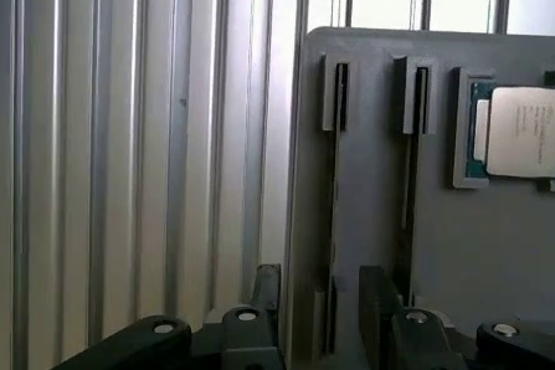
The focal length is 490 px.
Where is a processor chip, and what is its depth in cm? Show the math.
Pixel: (528, 118)
Endpoints: (529, 177), (531, 88)
Size in pixels = √((531 - 529)² + (177 - 88)²) = 89 px
True size ≈ 4.2 cm
Depth = focal length × true size / size in pixels = 490 × 4.2 / 89 = 23.1 cm
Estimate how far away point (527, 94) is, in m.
0.23
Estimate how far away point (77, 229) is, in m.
0.25
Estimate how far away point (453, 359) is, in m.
0.09
